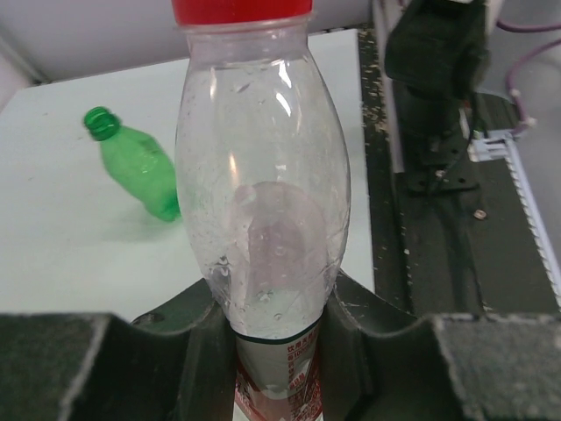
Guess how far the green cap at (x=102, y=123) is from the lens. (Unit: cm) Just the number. 32
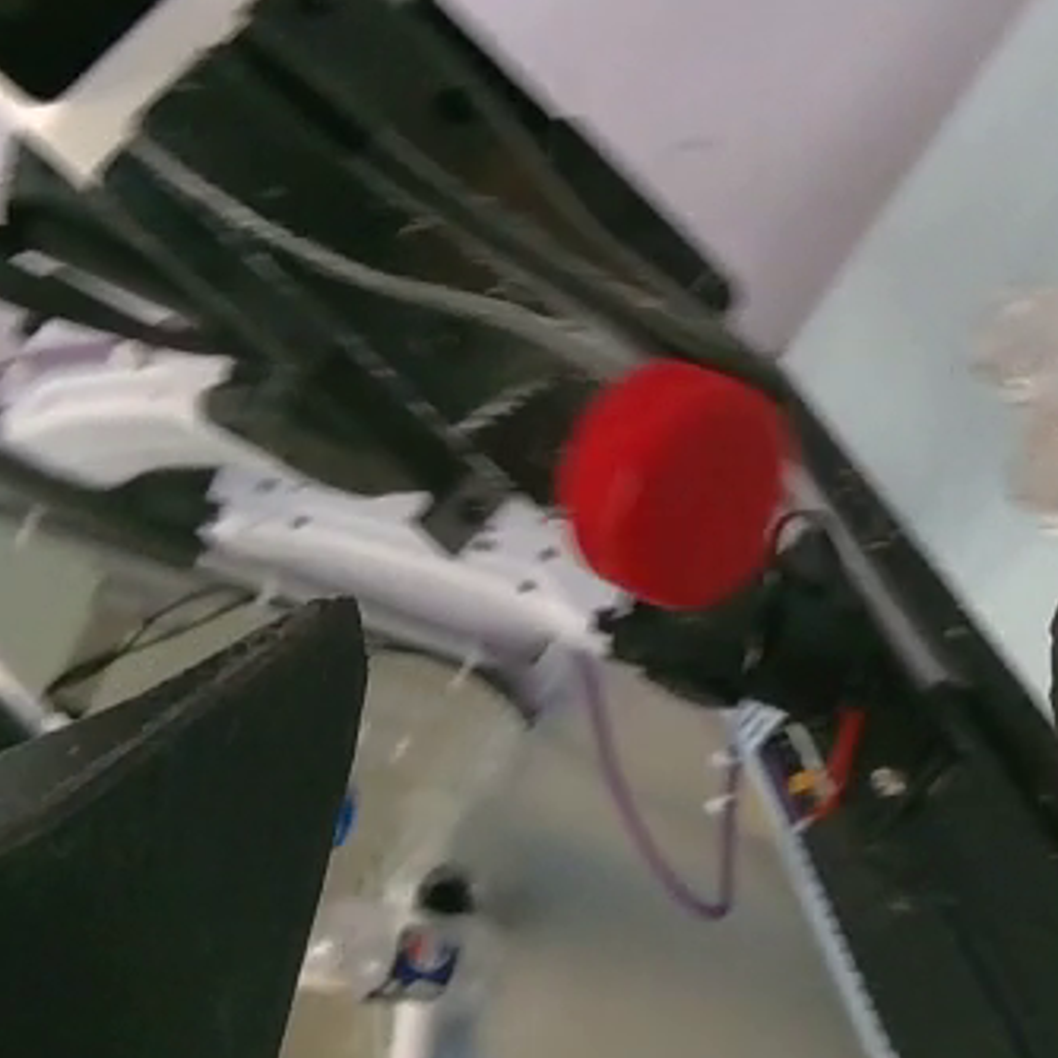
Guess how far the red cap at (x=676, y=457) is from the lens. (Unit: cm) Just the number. 16
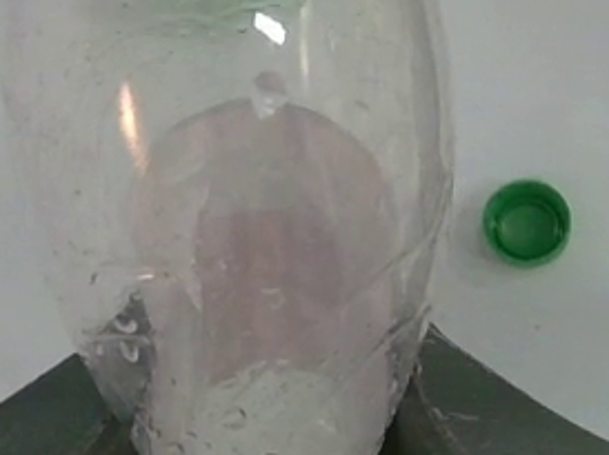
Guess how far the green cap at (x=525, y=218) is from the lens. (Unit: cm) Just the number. 31
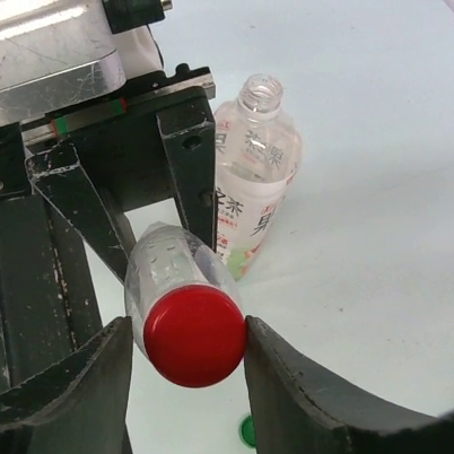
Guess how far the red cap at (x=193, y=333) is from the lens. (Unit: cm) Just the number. 13
